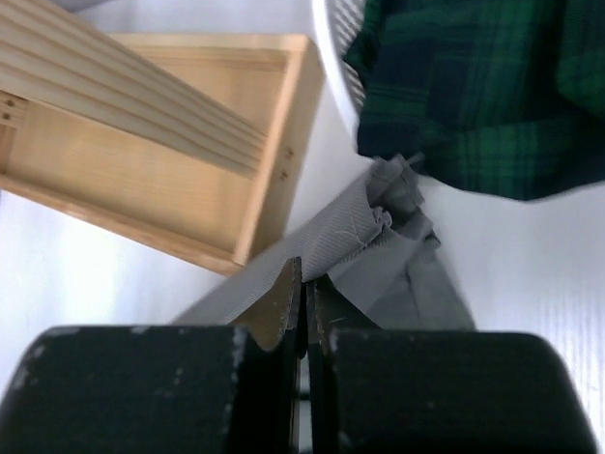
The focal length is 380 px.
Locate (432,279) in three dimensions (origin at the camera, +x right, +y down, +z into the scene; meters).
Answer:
(0.109, 0.046, 0.319)

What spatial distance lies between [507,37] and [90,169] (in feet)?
1.733

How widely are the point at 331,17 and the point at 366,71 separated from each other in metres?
0.057

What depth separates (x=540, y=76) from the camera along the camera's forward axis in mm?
229

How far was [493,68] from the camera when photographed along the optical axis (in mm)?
243

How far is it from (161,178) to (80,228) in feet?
0.546

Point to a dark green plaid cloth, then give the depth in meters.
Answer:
(476, 90), 0.243 meters

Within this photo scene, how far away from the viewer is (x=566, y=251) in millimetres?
289

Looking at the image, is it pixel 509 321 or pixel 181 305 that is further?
pixel 181 305

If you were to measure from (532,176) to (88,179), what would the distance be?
54.7cm

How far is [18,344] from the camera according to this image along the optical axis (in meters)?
0.568

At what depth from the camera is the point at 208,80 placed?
46.3 cm

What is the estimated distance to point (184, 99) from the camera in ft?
0.862

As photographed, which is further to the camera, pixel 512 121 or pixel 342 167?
pixel 342 167

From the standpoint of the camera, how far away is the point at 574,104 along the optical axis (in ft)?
0.617

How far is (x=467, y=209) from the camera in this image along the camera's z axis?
0.324 metres

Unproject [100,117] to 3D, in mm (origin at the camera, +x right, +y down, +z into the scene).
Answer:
(-114, -61, 213)

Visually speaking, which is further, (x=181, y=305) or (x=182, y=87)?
(x=181, y=305)
